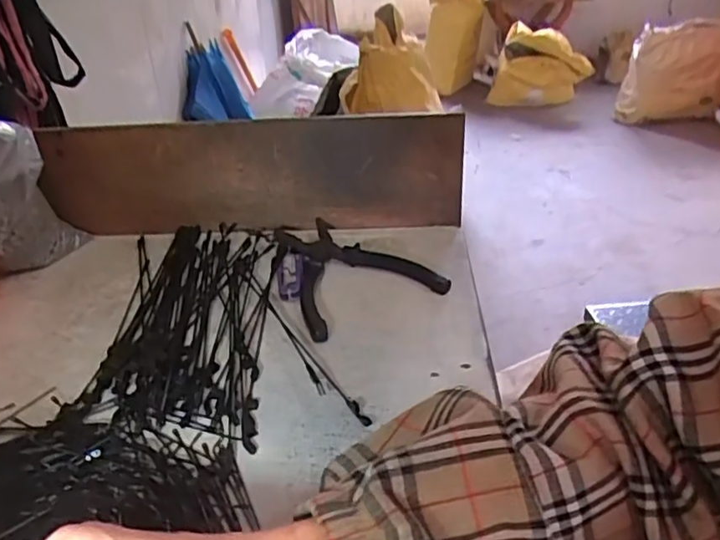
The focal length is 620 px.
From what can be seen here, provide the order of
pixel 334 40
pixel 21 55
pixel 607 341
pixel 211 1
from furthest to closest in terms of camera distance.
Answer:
1. pixel 334 40
2. pixel 211 1
3. pixel 21 55
4. pixel 607 341

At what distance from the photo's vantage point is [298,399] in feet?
1.386

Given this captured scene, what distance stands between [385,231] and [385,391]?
233 mm

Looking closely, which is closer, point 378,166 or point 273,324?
point 273,324

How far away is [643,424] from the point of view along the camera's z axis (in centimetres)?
27.7

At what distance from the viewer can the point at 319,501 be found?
249 mm

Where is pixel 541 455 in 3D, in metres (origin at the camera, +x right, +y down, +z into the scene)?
(0.078, 0.080, 0.268)

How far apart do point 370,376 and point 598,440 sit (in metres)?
0.181

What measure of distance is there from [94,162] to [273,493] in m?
0.399

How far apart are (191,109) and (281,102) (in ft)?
2.099

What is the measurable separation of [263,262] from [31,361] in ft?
0.672

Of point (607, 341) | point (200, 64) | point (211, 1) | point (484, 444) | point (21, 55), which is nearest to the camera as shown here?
point (484, 444)

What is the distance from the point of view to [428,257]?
1.855ft

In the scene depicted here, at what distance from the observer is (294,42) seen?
2394 millimetres

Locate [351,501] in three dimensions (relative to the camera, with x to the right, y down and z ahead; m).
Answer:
(-0.003, 0.092, 0.249)

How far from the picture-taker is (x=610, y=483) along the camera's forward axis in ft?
0.907

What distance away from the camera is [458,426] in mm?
263

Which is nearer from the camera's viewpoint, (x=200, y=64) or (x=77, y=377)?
(x=77, y=377)

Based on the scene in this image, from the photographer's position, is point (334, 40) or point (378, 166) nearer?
point (378, 166)

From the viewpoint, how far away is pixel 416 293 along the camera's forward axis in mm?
528

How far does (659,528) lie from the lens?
10.51 inches

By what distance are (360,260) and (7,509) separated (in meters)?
0.327

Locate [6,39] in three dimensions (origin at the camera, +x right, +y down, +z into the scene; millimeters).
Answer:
(-431, -280, 751)
